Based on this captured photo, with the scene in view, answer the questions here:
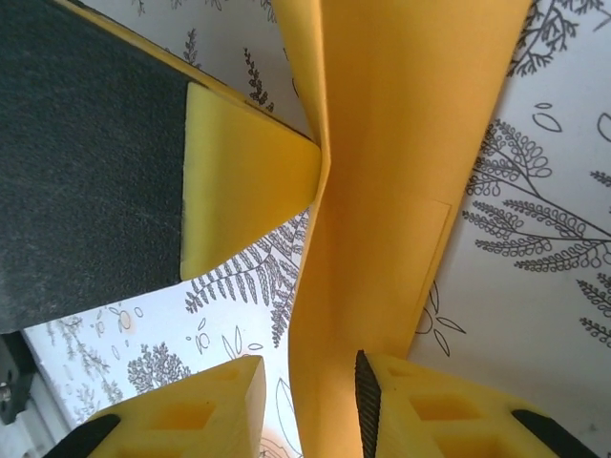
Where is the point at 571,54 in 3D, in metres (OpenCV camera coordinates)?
(0.052, -0.035, 0.073)

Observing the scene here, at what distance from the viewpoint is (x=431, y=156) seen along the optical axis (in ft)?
0.288

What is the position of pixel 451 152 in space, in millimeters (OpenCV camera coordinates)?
(33, -18, 86)

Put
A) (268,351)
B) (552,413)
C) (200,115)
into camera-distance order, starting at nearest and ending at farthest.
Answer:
(200,115)
(552,413)
(268,351)

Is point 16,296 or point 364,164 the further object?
point 364,164

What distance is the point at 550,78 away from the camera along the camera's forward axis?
0.247ft

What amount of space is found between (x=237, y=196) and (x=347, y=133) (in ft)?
0.129

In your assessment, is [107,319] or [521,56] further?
[107,319]

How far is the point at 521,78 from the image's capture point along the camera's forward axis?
7.8 centimetres

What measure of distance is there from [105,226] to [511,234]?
0.081 meters

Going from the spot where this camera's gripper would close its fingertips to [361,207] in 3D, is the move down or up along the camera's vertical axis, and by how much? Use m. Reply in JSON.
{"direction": "up", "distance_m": 0.041}

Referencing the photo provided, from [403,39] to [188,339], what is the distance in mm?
132

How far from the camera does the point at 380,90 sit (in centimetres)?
9.1

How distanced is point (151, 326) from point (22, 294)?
0.114 meters

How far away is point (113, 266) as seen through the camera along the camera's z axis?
0.209ft

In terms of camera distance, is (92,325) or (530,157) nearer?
(530,157)

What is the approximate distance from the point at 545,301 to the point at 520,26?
5.8 centimetres

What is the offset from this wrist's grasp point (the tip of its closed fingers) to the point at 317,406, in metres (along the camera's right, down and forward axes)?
(0.002, 0.018, 0.018)

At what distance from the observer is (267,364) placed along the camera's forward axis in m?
0.129

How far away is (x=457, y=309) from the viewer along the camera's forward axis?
9.1 cm

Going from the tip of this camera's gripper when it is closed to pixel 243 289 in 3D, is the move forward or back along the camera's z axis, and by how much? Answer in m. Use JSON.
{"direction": "forward", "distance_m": 0.038}

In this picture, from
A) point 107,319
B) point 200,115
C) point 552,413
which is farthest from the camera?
point 107,319

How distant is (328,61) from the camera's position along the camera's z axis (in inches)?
3.68

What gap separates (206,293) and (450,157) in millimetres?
100

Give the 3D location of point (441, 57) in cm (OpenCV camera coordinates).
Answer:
(3.0, -3.9, 8.4)

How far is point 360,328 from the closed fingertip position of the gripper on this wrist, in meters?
0.019

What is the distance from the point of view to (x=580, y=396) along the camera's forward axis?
3.07 inches
